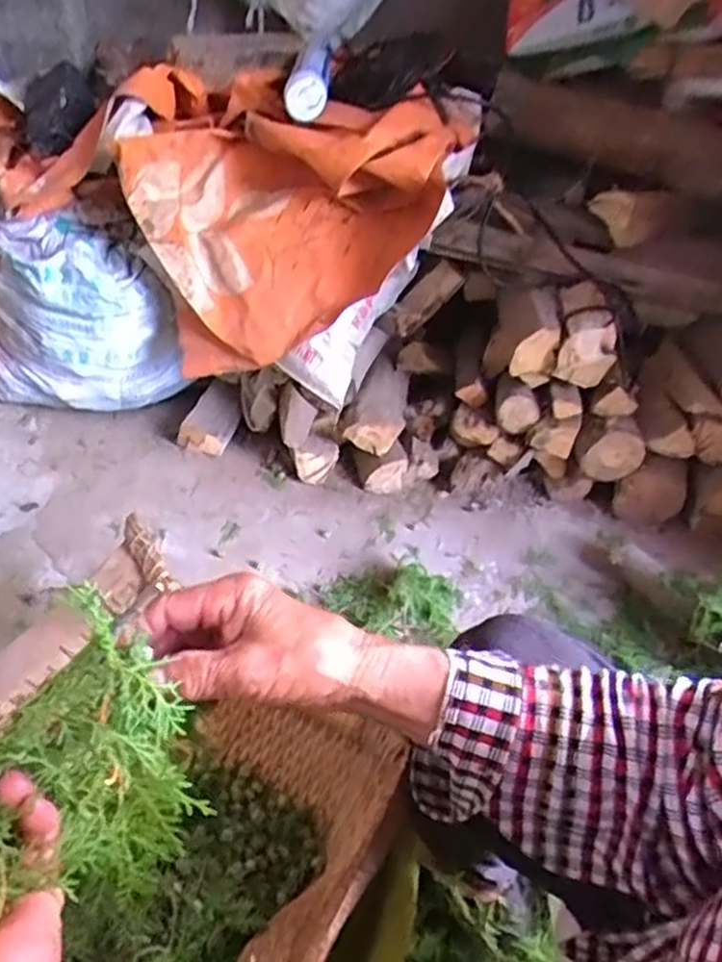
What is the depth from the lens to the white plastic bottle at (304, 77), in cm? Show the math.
Opposite edges: (312, 42), (301, 123)
Actual size parallel to the image plane ≈ 12.8 cm
Apparent size = √((312 − 301)² + (123 − 42)²) = 82 px
Focal length ≈ 710 px
Depth = focal length × actual size ÷ apparent size = 710 × 12.8 ÷ 82 = 110.8 cm
